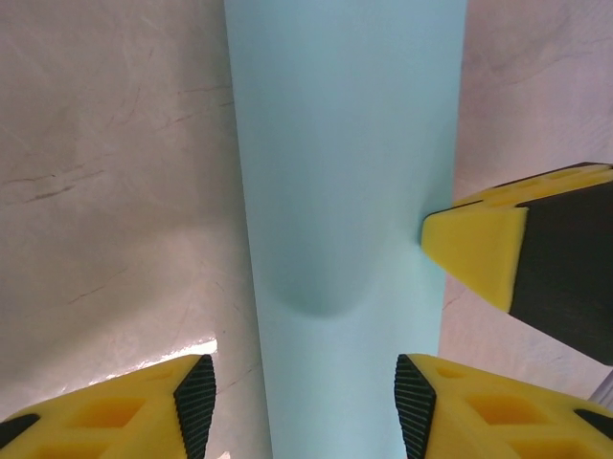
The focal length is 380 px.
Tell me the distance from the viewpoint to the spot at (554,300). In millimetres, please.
108 millimetres
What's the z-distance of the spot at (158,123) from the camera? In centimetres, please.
10.0 centimetres
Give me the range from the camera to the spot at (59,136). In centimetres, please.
8.7 centimetres
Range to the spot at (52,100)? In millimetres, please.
85 millimetres
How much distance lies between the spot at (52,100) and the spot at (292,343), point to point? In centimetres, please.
10.0 centimetres
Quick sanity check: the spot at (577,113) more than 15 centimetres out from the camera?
yes
